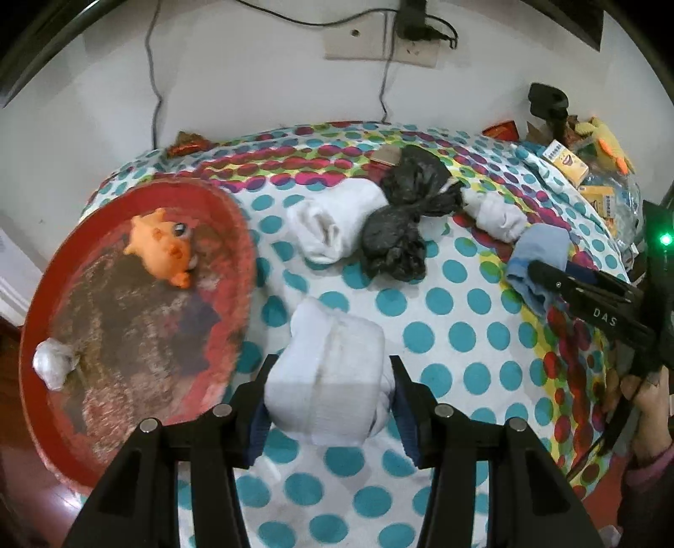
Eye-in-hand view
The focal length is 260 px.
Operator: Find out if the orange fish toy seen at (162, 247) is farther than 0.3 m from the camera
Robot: no
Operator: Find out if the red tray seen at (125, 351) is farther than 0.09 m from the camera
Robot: yes
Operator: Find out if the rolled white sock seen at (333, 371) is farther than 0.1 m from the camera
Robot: no
